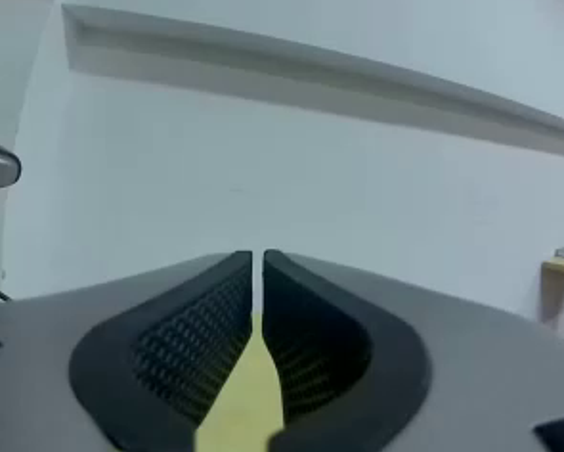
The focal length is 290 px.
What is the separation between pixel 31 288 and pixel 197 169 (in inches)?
25.69

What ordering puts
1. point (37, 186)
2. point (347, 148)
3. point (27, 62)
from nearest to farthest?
point (27, 62)
point (37, 186)
point (347, 148)

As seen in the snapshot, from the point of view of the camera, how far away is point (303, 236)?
0.973m

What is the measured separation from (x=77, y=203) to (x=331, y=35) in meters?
0.920

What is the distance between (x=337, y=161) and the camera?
954 millimetres

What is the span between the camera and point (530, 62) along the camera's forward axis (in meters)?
0.986

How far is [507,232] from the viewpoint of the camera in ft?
4.182

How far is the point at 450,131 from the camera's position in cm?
107.0

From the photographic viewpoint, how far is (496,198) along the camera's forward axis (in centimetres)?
121.1

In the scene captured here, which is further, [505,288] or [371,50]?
[505,288]

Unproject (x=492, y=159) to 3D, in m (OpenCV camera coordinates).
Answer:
(0.971, -0.230, 1.169)

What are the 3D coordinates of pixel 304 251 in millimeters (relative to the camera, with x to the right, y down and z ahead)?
(74, 85, 986)

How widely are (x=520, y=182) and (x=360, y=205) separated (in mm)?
970

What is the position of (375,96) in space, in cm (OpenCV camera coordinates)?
(35.0, -44.5, 94.8)

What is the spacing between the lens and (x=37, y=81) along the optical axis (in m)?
0.527

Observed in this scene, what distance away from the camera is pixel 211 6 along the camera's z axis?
1.975ft

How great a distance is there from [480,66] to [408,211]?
639 millimetres

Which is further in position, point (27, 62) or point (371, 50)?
point (371, 50)

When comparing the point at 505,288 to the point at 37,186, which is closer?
the point at 37,186

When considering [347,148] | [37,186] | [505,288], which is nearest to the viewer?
[37,186]

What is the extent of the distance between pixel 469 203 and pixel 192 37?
1.270 metres

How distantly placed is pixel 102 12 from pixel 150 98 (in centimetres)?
29.1

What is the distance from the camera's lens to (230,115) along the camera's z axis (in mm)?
829
